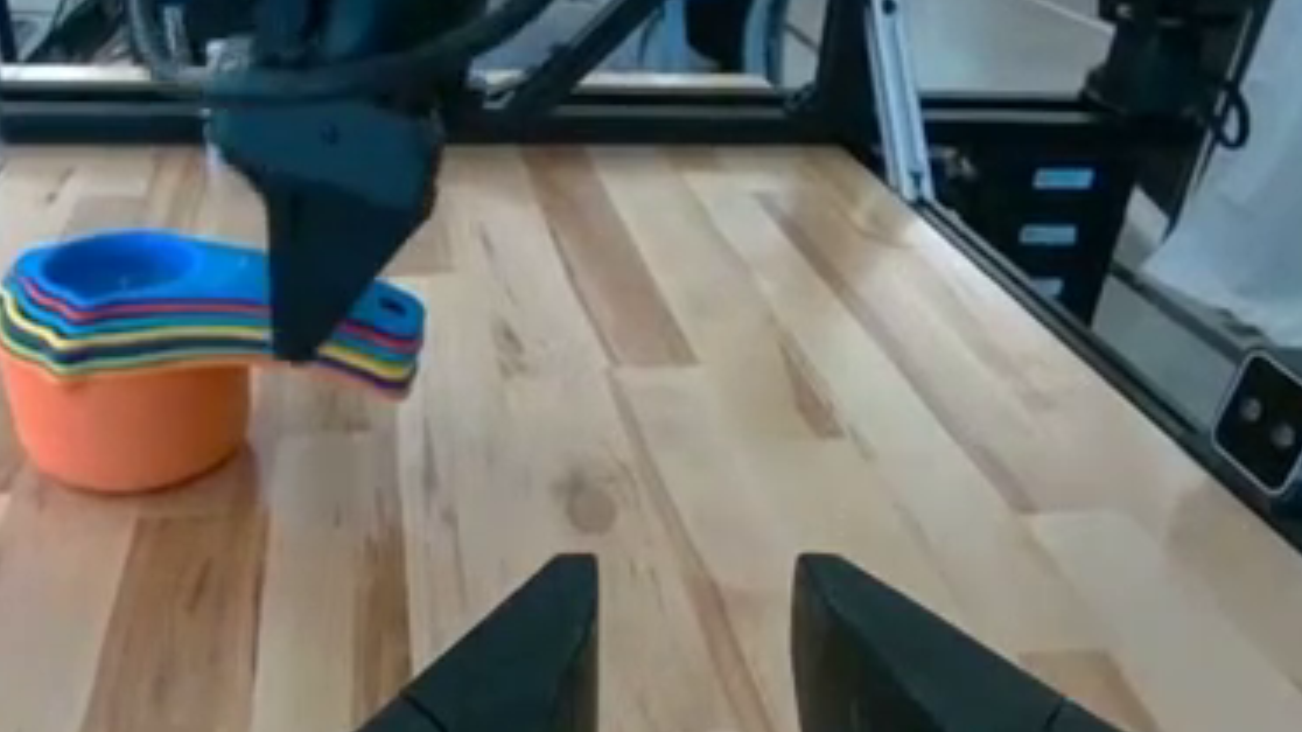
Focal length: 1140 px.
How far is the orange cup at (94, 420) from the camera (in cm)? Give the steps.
Real size: about 7.8 cm
Edge pixels: (11, 411), (247, 437)
Size in the image = sqrt((247 - 11)^2 + (437 - 411)^2) = 237 px
Distance = focal length * real size / size in the image = 1140 * 7.8 / 237 = 37.5 cm
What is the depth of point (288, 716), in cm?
31.3
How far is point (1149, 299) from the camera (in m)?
2.963
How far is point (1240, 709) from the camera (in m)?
0.338
